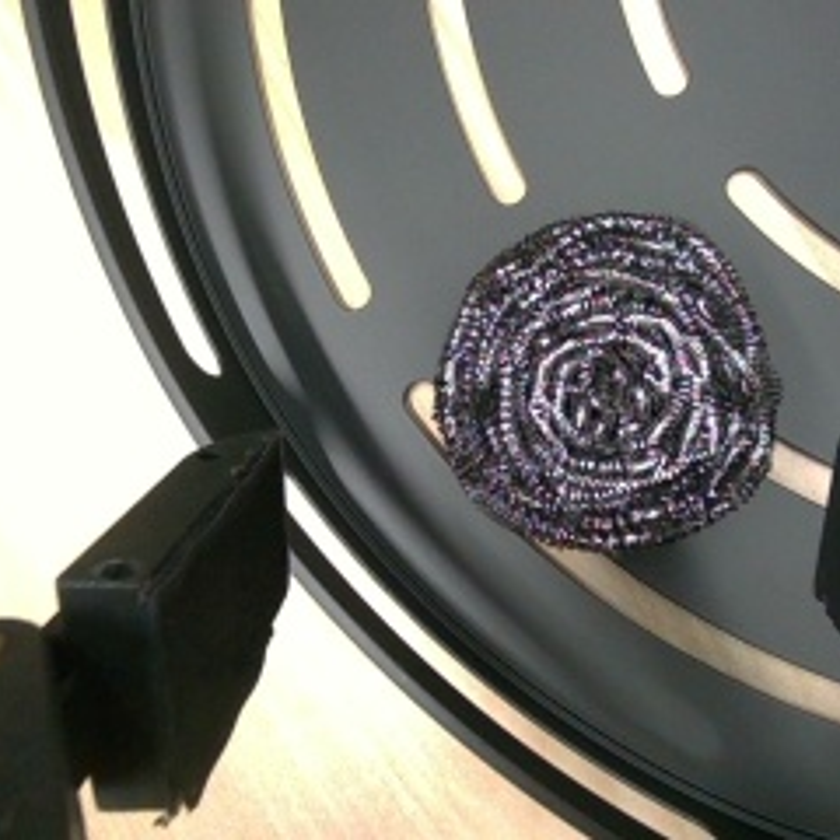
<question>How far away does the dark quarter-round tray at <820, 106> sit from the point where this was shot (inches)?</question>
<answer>6.0 in</answer>
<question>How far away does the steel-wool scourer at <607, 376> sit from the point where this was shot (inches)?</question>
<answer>4.8 in</answer>
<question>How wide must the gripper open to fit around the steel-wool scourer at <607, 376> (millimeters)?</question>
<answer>55 mm</answer>
